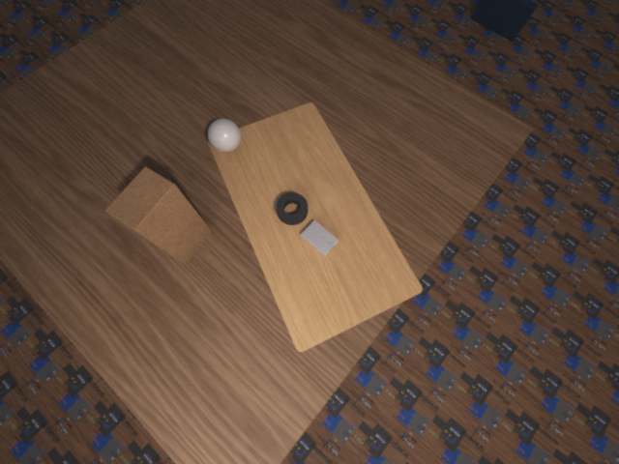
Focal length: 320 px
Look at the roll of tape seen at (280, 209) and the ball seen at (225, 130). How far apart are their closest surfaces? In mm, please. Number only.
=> 147
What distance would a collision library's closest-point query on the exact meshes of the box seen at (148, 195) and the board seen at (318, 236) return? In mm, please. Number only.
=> 175
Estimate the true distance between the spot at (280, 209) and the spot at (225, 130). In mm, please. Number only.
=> 190
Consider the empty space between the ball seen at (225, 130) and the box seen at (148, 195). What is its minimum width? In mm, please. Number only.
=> 149
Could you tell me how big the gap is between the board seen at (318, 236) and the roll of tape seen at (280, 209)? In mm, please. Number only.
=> 18
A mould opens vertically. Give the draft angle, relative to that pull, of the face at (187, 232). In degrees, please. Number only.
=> 0
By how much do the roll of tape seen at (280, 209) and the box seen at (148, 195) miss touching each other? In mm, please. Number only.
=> 132
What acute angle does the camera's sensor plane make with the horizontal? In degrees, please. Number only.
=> 20
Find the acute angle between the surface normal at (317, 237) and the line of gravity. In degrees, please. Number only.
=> 1
